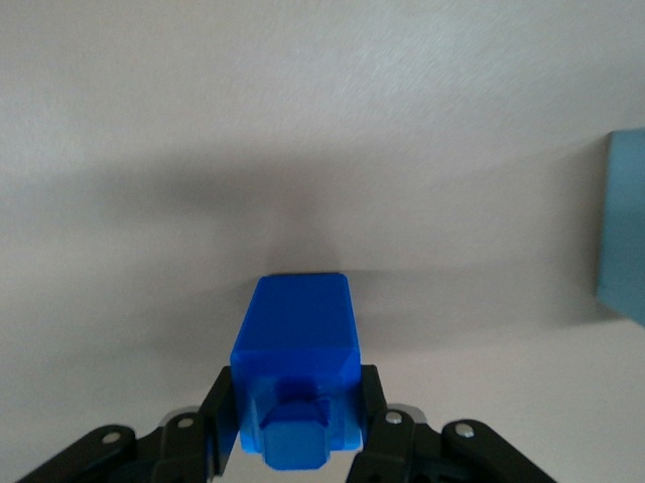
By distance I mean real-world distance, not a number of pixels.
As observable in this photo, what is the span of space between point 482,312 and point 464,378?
0.043 m

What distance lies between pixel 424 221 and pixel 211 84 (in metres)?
0.121

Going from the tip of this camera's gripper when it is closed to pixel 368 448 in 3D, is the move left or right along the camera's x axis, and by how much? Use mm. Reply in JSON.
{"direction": "right", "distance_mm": 20}

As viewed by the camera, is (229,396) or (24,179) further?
(24,179)

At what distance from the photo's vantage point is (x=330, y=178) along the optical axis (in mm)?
189

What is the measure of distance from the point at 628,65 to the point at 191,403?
28.4cm

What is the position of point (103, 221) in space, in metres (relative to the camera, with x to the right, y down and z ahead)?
(-0.111, -0.010, 0.191)

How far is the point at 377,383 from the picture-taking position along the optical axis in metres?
0.130

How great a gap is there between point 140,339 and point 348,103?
0.166m

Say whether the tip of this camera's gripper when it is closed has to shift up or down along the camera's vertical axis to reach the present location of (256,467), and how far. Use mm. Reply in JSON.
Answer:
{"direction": "down", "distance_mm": 88}

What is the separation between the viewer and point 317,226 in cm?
19.6

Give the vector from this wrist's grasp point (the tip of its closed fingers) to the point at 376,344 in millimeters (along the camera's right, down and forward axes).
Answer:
(37, 4, 62)

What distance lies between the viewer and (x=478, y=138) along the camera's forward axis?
0.186 meters

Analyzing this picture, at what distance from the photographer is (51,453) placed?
0.232 metres

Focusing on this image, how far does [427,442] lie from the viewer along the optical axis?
10.2 centimetres

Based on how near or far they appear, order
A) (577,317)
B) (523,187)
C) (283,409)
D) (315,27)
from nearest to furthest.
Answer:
(283,409) → (315,27) → (523,187) → (577,317)

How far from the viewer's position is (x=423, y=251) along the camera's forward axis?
202 mm

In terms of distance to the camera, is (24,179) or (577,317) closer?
(24,179)

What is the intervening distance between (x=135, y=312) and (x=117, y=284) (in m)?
0.018

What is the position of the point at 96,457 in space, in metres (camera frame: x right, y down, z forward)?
(-0.056, 0.052, 0.093)

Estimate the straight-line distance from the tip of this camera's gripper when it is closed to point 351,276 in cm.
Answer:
6.5

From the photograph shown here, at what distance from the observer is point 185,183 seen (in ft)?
0.615

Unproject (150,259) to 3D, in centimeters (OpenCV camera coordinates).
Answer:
(-9.0, 0.9, 19.8)

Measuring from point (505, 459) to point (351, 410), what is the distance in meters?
0.061

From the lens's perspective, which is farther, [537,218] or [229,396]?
[537,218]

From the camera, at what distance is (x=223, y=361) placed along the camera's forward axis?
0.713ft

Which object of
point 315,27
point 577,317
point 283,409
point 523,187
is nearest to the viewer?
point 283,409
